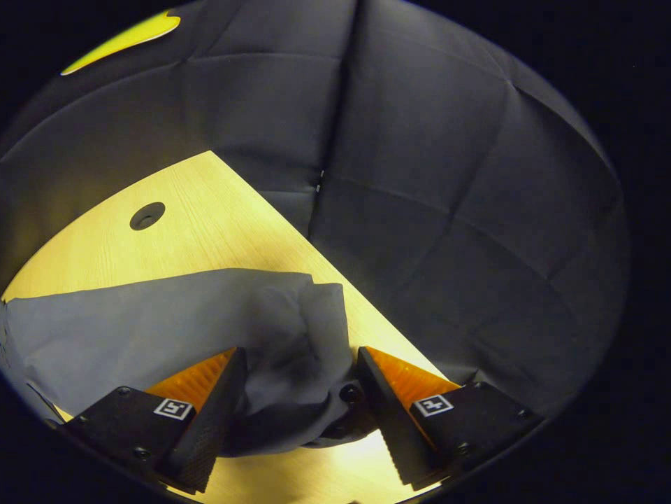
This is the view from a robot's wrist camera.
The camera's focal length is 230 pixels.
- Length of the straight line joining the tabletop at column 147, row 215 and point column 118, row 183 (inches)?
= 6
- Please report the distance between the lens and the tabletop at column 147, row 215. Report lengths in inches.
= 9
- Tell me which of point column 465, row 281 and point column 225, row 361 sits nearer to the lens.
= point column 225, row 361
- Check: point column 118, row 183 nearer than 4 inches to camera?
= no
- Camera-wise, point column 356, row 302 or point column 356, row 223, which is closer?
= point column 356, row 302
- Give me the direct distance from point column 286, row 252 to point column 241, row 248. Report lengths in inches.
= 2
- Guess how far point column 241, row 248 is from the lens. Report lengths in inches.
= 9
